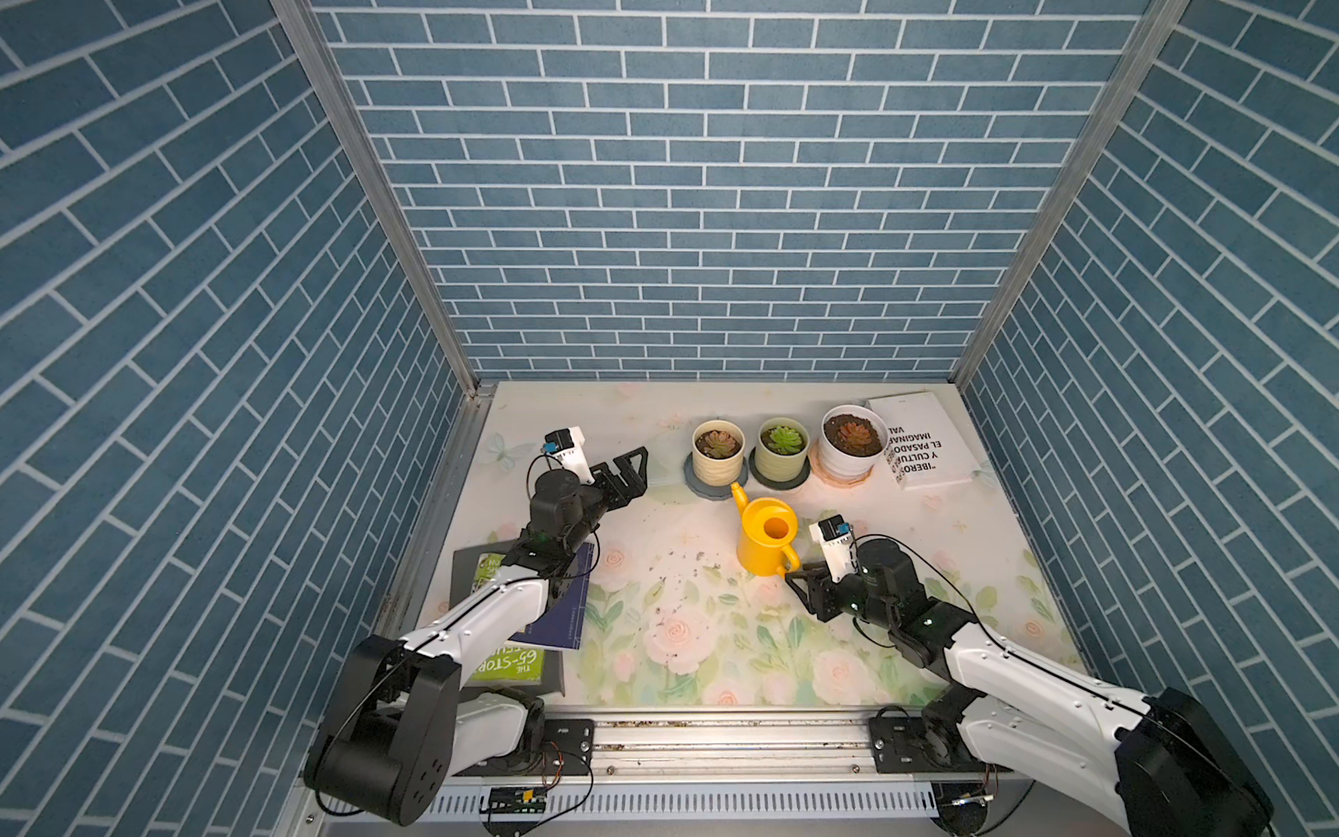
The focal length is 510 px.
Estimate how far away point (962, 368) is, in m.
1.24
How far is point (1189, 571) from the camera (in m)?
0.70
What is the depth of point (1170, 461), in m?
0.72
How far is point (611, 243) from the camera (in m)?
0.99
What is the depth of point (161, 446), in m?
0.54
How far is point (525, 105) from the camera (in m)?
0.81
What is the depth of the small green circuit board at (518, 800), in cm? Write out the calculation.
Actual size ~ 7.9 cm
Endpoints: (490, 800), (545, 800)
Apparent size = 545 - 490 = 55 px
Depth = focal length * actual size / apparent size = 510 * 7.9 / 55 = 73.3 cm
